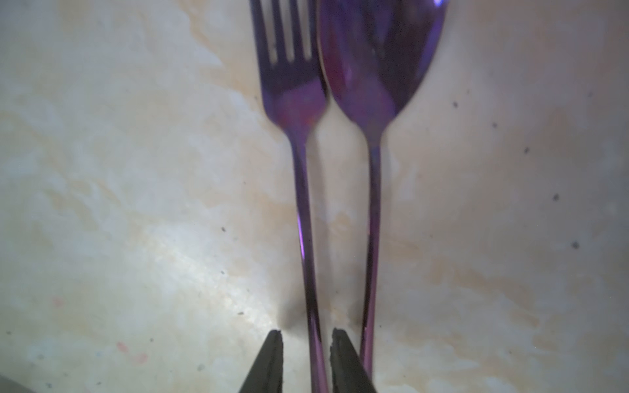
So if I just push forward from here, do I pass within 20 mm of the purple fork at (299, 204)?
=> no
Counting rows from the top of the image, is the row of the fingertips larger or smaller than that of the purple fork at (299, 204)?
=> larger
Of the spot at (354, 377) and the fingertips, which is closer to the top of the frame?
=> the fingertips
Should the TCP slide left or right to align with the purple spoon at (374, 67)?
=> right
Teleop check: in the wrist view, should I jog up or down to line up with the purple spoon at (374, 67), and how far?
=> 92 mm up
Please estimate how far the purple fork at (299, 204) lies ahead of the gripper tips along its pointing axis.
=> 18 mm
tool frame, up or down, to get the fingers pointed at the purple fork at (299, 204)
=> up
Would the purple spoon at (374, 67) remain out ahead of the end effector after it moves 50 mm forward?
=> no
